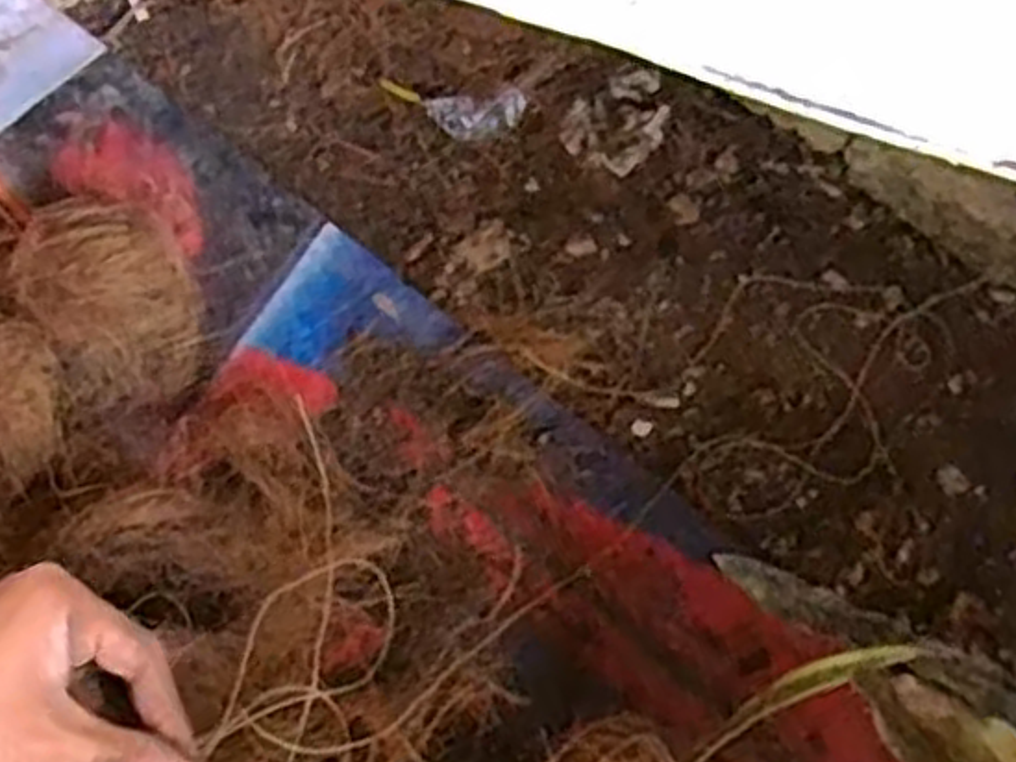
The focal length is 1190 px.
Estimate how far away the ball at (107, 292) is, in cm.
62.3
